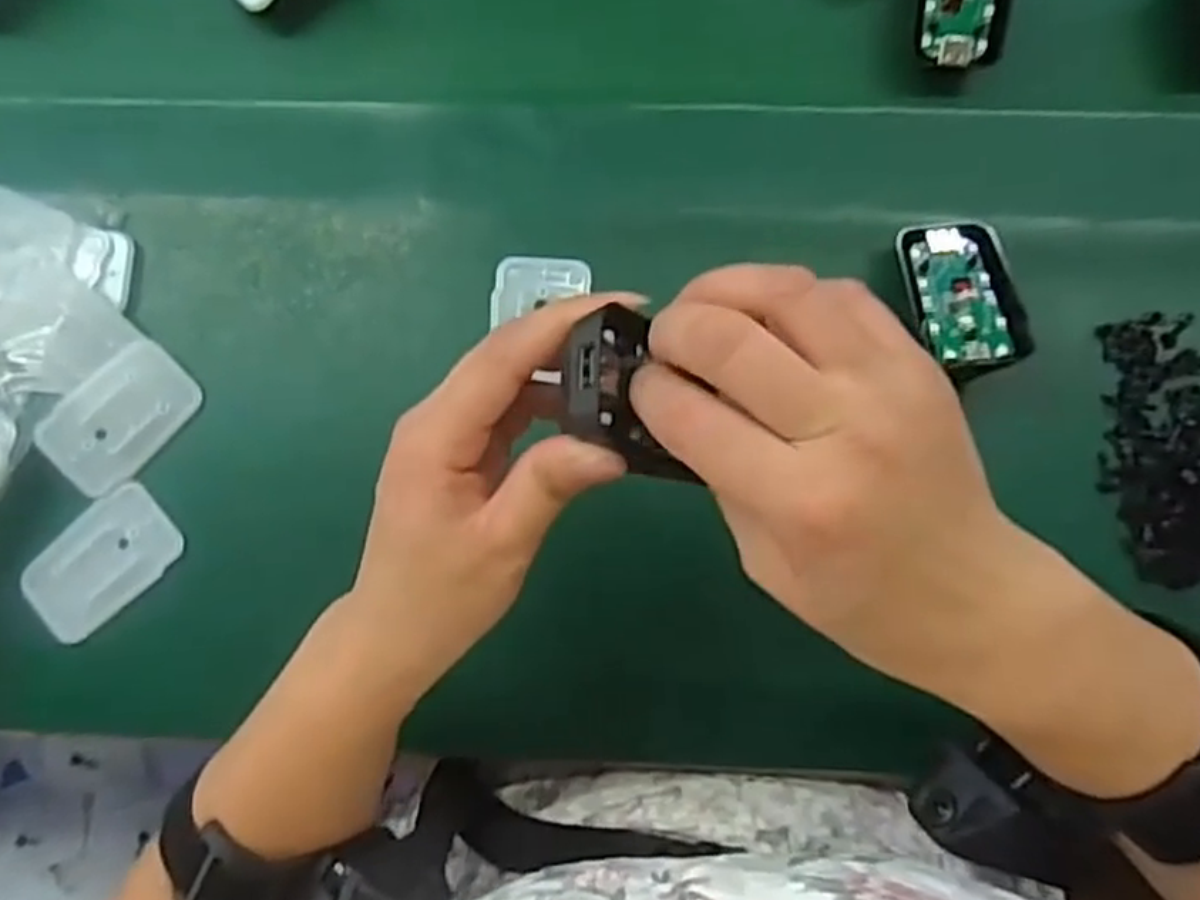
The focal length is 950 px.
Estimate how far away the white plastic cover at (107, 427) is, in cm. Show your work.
Endpoints: (60, 473), (174, 359)
Real size ≈ 7.5 cm
Size in the image = √((174 − 60)² + (473 − 359)²) = 161 px
Distance from the camera = focal length × real size / size in the image = 950 × 7.5 / 161 = 44.3 cm
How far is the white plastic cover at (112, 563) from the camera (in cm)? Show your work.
Endpoints: (36, 615), (163, 511)
Real size ≈ 7.6 cm
Size in the image = √((163 − 36)² + (615 − 511)²) = 164 px
Distance from the camera = focal length × real size / size in the image = 950 × 7.6 / 164 = 44.0 cm
